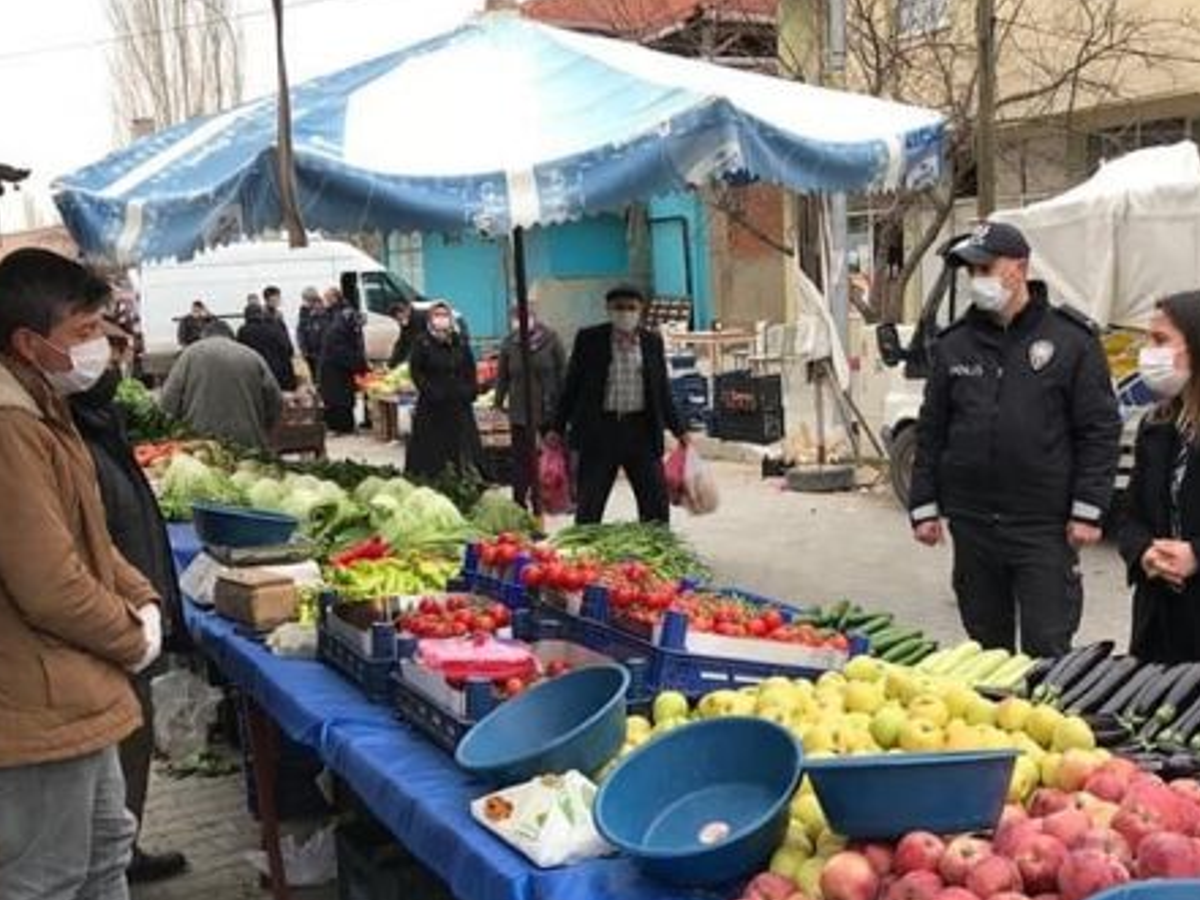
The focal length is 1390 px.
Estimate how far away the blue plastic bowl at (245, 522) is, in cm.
518.8
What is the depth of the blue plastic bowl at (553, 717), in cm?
304.9
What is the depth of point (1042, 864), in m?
2.125
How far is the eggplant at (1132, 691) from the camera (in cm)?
302.9
